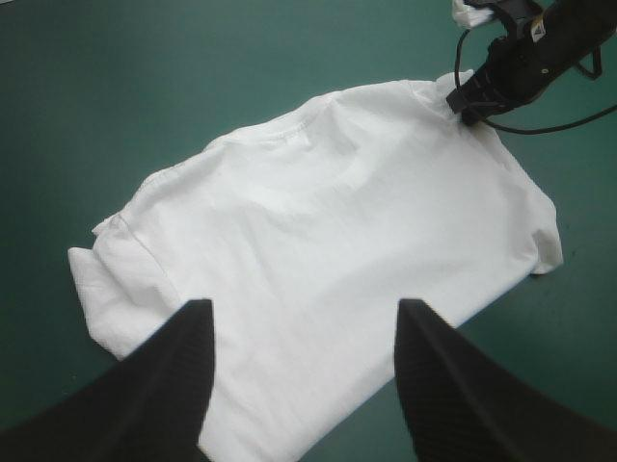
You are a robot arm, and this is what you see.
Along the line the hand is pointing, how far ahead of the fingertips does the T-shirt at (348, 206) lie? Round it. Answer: About 37 centimeters.
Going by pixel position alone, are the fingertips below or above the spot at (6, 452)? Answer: Above.
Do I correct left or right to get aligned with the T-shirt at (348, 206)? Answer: Right.
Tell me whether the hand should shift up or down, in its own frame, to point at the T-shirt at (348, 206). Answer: Down.
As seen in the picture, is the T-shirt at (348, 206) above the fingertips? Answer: Yes.
